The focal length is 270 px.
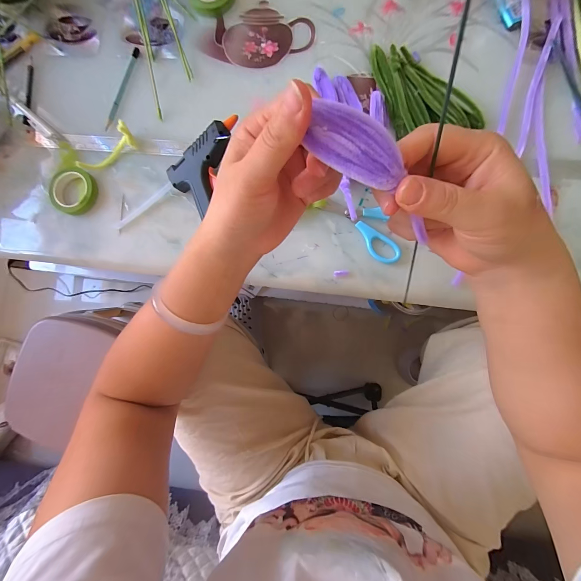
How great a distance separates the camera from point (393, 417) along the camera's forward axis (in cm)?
43.6

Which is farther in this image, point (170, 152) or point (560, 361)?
point (170, 152)

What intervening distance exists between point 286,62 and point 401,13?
0.163 meters

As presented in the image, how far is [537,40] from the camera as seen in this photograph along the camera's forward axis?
345 mm

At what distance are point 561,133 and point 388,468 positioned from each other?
1.585ft

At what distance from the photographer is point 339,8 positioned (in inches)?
14.80

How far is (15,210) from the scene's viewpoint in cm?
38.0

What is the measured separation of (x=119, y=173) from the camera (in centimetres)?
36.4

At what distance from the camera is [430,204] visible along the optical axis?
154mm

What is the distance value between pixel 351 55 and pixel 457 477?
56.1 centimetres

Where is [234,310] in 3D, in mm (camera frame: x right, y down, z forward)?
(-152, 54, 710)

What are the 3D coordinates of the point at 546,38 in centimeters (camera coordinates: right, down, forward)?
(31.0, -30.7, 34.1)

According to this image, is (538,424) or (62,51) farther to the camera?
(62,51)

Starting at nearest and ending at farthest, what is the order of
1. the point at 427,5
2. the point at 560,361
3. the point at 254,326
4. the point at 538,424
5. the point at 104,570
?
the point at 104,570, the point at 560,361, the point at 538,424, the point at 427,5, the point at 254,326

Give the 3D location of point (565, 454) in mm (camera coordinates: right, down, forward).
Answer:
(223, 134, 224)

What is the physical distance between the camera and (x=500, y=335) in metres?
0.224

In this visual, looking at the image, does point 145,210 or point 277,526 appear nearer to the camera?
point 277,526

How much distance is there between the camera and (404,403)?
42.6 cm

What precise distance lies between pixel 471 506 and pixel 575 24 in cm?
60.1

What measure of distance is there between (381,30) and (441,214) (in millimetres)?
367

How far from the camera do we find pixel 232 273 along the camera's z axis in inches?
8.36

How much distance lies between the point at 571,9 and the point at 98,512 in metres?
0.688

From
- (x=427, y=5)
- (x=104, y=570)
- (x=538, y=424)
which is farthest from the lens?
(x=427, y=5)
